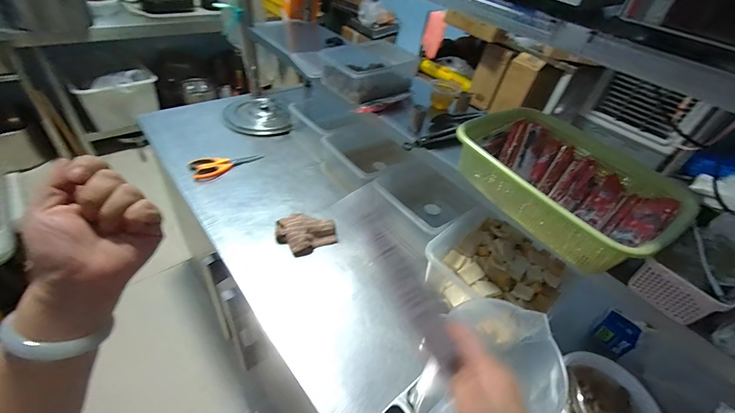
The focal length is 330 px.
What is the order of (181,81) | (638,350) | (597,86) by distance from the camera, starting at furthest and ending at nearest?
1. (181,81)
2. (597,86)
3. (638,350)

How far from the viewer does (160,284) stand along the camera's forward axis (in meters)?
1.62

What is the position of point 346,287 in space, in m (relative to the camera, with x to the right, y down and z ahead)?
(-0.050, 0.190, 0.782)

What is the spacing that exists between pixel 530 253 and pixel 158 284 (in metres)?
1.63

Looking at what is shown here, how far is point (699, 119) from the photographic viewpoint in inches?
59.77

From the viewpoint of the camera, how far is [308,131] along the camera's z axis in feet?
3.97

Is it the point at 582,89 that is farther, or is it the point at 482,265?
the point at 582,89

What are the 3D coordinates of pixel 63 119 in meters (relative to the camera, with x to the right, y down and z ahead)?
(-1.921, -0.550, 2.115)

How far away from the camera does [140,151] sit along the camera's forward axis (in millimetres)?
2176

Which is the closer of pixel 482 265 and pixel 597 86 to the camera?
pixel 482 265

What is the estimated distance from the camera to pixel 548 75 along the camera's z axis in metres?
1.71

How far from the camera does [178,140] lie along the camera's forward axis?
3.719ft

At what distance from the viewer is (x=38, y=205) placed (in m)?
0.26

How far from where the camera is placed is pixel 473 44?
2.31m

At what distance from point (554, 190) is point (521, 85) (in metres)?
1.43

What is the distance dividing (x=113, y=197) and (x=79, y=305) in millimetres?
87

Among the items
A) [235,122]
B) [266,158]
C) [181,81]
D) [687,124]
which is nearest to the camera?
[266,158]

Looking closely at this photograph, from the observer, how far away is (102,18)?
5.604ft

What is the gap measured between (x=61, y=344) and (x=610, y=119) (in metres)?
2.30

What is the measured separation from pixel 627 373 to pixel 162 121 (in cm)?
149.2

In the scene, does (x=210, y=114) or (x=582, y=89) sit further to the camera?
(x=582, y=89)

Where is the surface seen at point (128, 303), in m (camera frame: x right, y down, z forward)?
(-1.105, 0.450, 1.552)

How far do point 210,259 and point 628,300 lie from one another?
3.333 ft
